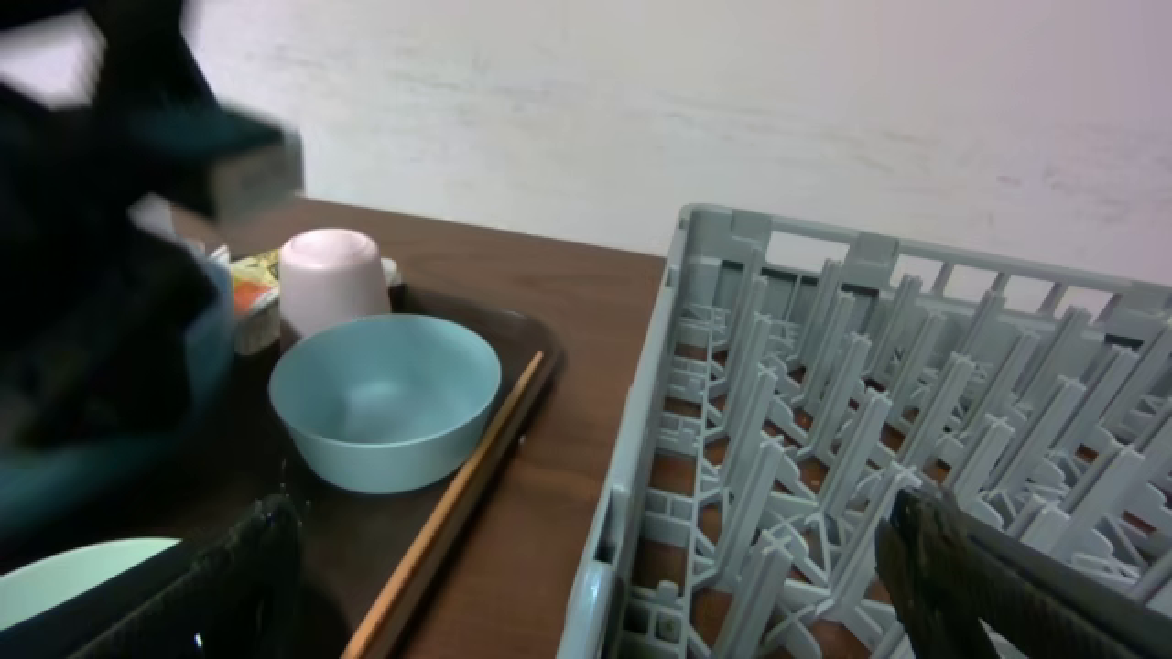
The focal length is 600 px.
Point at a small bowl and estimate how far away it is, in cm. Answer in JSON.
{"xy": [385, 385], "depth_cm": 37.1}
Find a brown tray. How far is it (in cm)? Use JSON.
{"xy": [238, 465], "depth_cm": 31.0}
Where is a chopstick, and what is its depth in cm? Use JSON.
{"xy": [389, 603], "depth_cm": 24.7}
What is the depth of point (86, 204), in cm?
16.6
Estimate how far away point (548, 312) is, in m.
0.489
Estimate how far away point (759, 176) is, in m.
0.563
